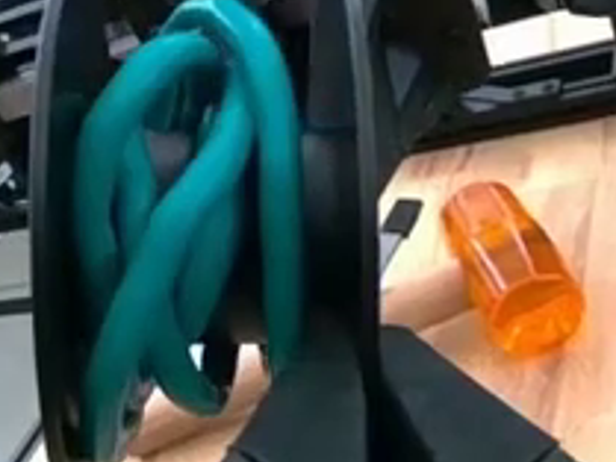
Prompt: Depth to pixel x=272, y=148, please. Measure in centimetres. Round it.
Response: about 11 cm

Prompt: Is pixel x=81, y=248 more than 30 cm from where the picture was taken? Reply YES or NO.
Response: NO

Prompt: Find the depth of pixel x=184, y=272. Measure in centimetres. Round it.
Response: about 11 cm

